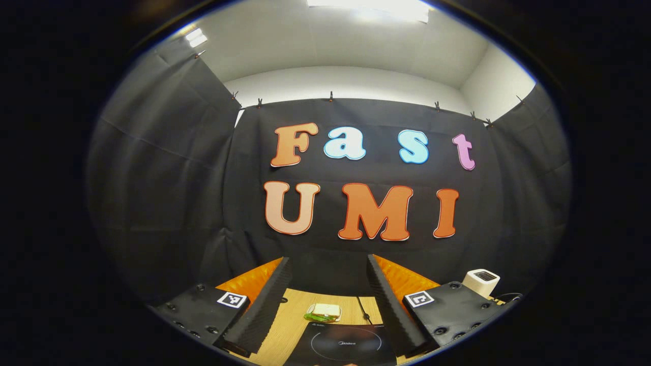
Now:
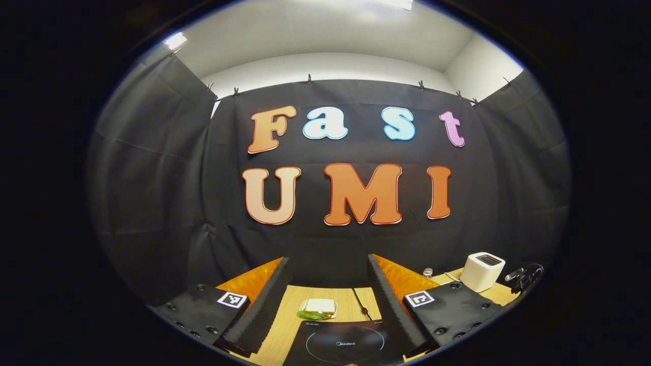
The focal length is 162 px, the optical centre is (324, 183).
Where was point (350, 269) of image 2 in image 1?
[356, 280]
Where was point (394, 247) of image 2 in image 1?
[399, 262]
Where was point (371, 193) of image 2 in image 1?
[383, 212]
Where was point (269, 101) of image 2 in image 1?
[292, 116]
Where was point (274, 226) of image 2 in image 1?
[290, 236]
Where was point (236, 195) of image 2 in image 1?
[256, 204]
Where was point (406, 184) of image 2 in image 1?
[416, 205]
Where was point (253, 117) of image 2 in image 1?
[277, 130]
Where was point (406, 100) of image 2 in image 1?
[421, 123]
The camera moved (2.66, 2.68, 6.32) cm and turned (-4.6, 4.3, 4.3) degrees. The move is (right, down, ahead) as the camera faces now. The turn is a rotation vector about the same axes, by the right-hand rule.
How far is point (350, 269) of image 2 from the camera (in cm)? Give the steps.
Same point in image 1: (356, 280)
Lens distortion: too large to triangulate
Depth ≈ 65.9 cm
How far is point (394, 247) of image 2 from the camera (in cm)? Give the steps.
Same point in image 1: (399, 262)
Lens distortion: too large to triangulate
Depth ≈ 64.4 cm
